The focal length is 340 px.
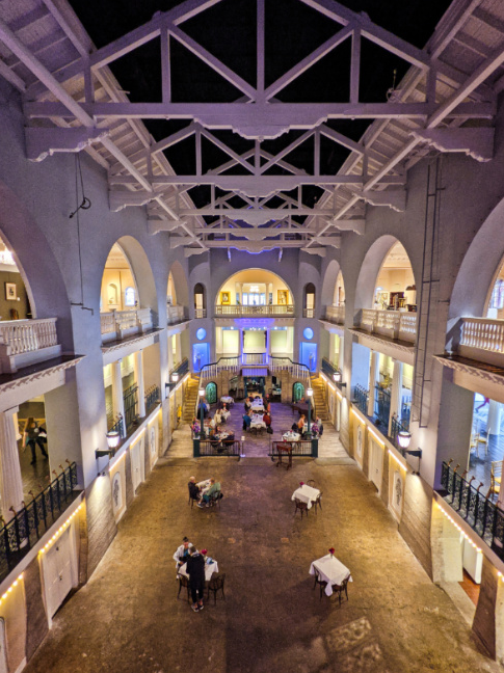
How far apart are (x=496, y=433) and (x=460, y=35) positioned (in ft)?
40.1

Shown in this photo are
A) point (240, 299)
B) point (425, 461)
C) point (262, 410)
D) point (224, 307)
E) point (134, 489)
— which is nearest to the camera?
point (425, 461)

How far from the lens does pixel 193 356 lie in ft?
76.1

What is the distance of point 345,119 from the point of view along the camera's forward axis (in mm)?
9328

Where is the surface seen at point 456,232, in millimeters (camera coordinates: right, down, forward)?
(4500, -2299, 7458)

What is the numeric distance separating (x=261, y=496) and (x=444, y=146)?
37.7ft

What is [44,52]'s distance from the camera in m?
5.49

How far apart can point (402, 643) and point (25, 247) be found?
11.2m

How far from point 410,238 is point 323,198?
594 centimetres

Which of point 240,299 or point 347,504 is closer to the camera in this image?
point 347,504

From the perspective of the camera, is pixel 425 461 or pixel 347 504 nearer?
pixel 425 461

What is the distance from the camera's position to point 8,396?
18.6 ft

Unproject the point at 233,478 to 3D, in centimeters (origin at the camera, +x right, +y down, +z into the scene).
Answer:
(-75, 566, 1355)

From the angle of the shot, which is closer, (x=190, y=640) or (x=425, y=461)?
(x=190, y=640)

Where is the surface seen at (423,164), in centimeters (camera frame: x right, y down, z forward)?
(435, -437, 860)

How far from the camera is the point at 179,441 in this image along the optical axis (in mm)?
17093

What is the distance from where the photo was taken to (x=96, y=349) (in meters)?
9.06

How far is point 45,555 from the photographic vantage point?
701cm

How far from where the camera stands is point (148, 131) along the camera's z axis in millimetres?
8927

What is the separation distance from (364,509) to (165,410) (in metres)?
9.44

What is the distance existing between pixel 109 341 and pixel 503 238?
10510mm

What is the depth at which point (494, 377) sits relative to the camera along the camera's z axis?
5.78 metres

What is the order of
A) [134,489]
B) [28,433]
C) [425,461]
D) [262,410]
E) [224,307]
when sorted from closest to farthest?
[425,461], [28,433], [134,489], [262,410], [224,307]
